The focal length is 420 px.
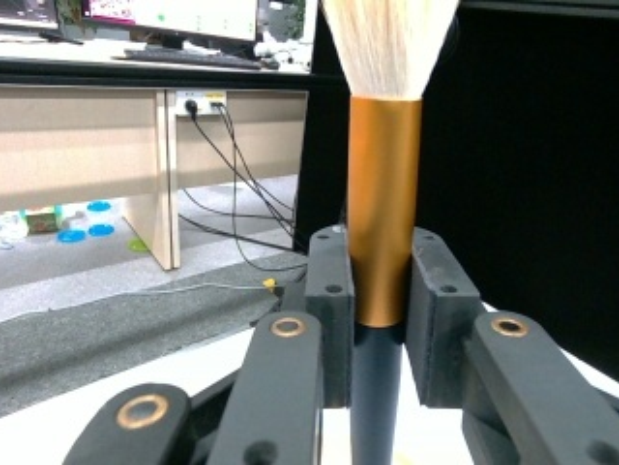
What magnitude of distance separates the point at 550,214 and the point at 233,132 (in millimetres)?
1072

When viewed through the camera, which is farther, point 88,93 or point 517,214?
point 88,93

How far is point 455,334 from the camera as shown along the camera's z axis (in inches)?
3.06

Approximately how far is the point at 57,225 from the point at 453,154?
5.376 ft

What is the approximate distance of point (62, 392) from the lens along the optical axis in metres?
1.115

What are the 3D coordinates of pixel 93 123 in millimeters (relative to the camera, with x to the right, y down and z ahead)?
(-637, -325, 1280)

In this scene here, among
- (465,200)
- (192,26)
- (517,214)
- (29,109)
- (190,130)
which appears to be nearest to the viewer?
(517,214)

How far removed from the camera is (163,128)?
4.510 feet

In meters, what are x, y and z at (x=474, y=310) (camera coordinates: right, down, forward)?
(0.031, 0.015, 0.077)

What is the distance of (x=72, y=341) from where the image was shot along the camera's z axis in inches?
50.14

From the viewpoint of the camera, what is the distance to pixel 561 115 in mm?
863

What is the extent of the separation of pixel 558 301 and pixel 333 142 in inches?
29.42

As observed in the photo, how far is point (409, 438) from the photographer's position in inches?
11.55

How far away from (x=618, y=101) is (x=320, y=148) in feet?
2.520

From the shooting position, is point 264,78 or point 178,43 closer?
point 264,78

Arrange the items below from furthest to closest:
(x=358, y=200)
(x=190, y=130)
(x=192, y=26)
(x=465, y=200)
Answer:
1. (x=192, y=26)
2. (x=190, y=130)
3. (x=465, y=200)
4. (x=358, y=200)

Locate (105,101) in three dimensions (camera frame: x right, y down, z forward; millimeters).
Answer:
(-600, -386, 1272)

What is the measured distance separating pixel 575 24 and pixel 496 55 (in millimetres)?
171

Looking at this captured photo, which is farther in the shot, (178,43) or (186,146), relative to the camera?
(178,43)

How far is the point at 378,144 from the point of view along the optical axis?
84 millimetres

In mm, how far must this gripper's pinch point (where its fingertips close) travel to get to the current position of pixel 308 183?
1258

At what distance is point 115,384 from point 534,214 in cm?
91.5

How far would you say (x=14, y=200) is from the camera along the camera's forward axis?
49.46 inches

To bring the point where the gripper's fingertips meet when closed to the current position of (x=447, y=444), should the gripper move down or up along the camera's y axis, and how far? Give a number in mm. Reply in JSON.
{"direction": "down", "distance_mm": 145}

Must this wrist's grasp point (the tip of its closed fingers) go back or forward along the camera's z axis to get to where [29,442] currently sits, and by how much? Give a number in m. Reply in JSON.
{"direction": "forward", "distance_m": 0.181}

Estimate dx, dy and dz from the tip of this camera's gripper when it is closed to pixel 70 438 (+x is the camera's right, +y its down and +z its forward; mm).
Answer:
(-182, 136, 187)

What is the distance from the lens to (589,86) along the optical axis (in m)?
0.816
